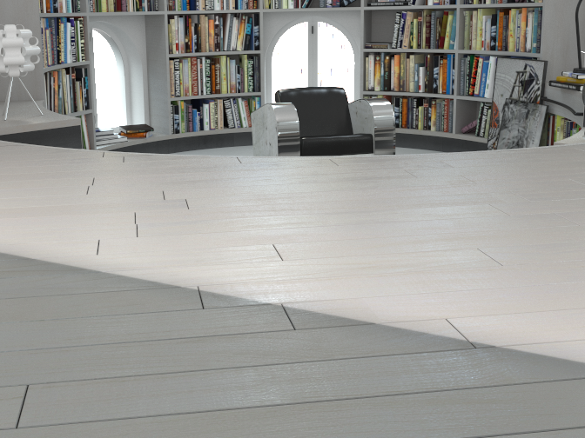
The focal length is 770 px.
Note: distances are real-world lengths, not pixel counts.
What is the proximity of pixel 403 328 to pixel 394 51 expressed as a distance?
5.87 metres

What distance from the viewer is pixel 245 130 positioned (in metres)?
7.30

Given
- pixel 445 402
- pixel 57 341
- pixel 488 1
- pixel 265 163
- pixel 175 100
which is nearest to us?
pixel 445 402

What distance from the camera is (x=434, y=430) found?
109 cm

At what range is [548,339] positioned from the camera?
138 cm

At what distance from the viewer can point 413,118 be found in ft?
23.4

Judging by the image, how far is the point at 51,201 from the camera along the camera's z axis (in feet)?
7.73

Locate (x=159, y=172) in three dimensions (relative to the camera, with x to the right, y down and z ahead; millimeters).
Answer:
(-481, -168, 2767)

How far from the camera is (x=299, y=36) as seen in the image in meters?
31.7

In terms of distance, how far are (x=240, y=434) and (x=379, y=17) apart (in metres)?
6.65

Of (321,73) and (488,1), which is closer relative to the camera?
(488,1)

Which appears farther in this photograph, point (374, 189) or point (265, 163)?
point (265, 163)

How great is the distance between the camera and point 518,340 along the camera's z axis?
138 cm

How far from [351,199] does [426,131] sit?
4.81 meters

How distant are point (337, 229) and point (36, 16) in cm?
377

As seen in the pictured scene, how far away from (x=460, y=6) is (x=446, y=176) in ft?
14.1

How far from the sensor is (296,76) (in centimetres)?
3204

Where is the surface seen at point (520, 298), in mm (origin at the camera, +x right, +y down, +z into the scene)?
(446, 155, 1571)

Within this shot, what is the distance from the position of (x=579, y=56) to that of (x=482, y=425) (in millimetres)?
4790

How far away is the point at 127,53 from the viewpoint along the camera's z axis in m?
7.01

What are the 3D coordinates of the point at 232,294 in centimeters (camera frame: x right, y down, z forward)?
(-12, 15, 159)

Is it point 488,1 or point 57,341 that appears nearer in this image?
point 57,341

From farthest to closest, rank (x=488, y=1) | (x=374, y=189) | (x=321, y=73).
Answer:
(x=321, y=73) → (x=488, y=1) → (x=374, y=189)
